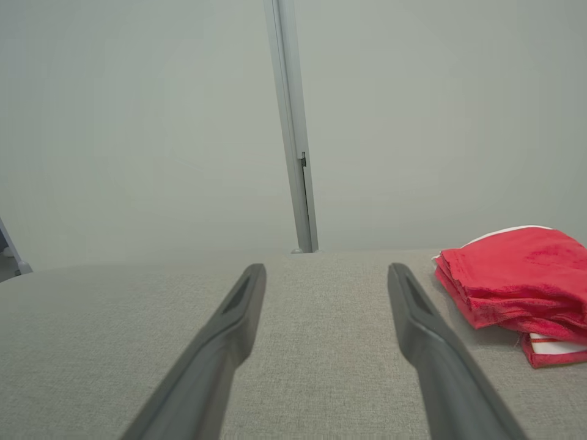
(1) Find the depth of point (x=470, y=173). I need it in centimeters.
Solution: 67.4
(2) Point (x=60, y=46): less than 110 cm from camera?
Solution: Yes
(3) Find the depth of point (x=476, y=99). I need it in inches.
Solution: 24.6
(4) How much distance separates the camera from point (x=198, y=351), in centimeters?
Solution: 7.0
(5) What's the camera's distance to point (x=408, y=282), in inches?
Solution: 3.6
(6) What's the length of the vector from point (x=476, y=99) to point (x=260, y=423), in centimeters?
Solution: 71.1
